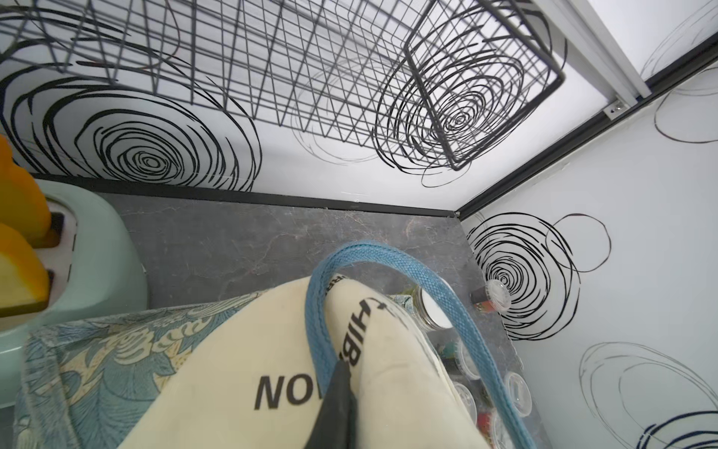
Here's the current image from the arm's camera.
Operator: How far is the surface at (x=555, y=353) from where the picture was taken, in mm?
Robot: 593 mm
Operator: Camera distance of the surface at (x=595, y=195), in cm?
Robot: 54 cm
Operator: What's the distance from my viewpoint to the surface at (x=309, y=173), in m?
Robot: 0.47 m
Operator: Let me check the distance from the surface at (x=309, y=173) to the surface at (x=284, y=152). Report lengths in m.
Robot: 0.07 m
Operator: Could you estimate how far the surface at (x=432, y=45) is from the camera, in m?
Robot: 0.32 m
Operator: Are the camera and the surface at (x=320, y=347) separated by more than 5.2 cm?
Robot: yes
